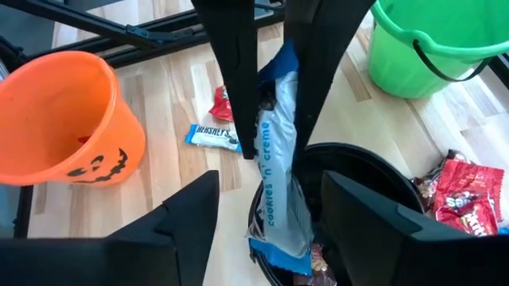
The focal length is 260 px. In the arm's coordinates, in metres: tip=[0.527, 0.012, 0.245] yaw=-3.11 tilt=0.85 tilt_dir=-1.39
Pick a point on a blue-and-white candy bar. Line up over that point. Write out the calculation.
Blue-and-white candy bar: at (277, 160)
Spot straight below the gripper: (278, 185)
Offset right in the image ~ 0.002 m
Offset up in the image ~ 0.002 m
Image right, in the arm's axes = (cos(yaw), sin(yaw)) = (cos(-3.11), sin(-3.11)) = (-1.000, -0.032)
Image up, in the arm's axes = (-sin(yaw), cos(yaw)) = (0.032, -1.000)
Move = offset right * image right + offset up * image up = 0.002 * (-1.000, -0.032) + 0.002 * (0.032, -1.000) = (-0.002, -0.002) m
Goal = tip + move = (0.527, 0.012) + (-0.002, -0.002) = (0.525, 0.010) m
Length of the move = sqrt((-0.002)**2 + (-0.002)**2) = 0.003 m
Already lined up (within 0.02 m)? 0.003 < 0.02, so yes
